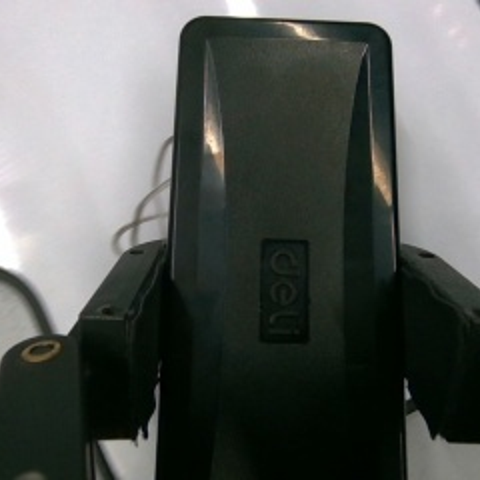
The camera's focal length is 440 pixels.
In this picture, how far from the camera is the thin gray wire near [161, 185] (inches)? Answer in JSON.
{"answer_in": 4.8}

